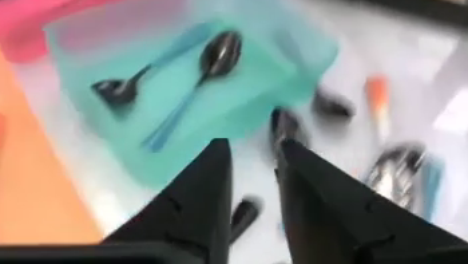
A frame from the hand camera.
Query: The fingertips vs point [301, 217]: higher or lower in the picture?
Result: In the picture, the fingertips appear higher than point [301, 217].
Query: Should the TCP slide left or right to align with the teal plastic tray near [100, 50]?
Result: The teal plastic tray near [100, 50] is positioned to the gripper's left.
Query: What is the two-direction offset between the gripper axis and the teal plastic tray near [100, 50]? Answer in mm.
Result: To center the teal plastic tray near [100, 50] on the tool axis, the gripper moves 134 mm to the left and 71 mm down.
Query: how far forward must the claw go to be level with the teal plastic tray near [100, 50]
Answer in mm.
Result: In the pointing direction, the distance still to close between the jaws and the teal plastic tray near [100, 50] is 356 mm.
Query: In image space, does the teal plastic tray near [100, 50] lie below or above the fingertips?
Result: In the picture, the teal plastic tray near [100, 50] is above the fingertips.
